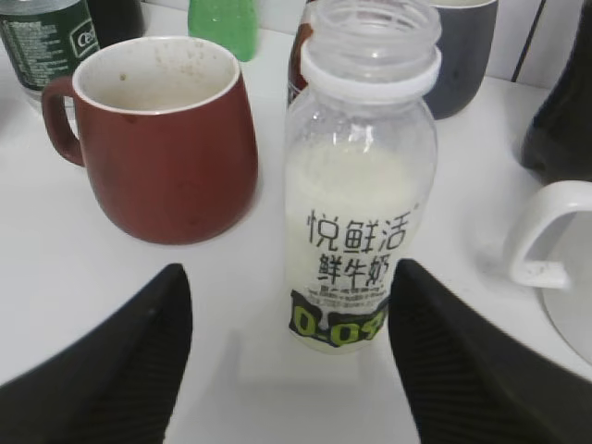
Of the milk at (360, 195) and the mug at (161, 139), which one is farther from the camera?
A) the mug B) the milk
A)

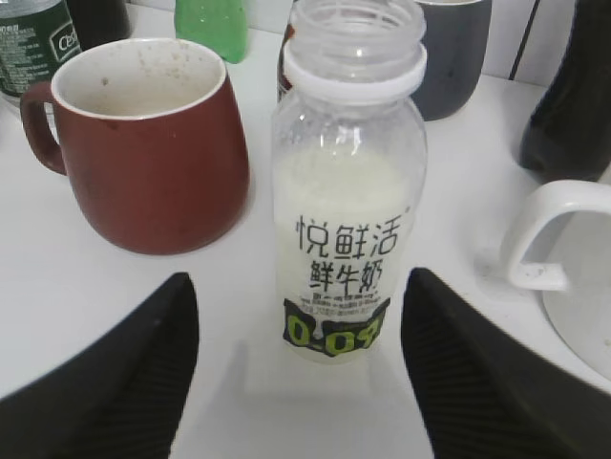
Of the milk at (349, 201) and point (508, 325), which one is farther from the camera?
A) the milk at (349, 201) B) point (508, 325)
B)

